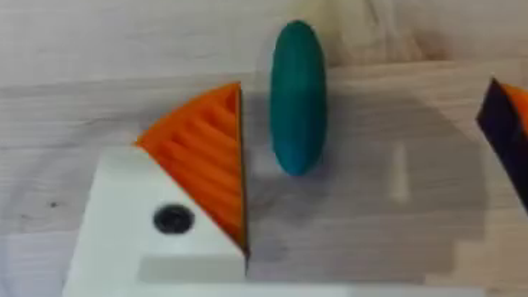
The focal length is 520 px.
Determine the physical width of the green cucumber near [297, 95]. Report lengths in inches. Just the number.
1.2
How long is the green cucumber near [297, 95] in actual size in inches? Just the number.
3.5
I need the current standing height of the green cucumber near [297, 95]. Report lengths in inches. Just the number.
1.4
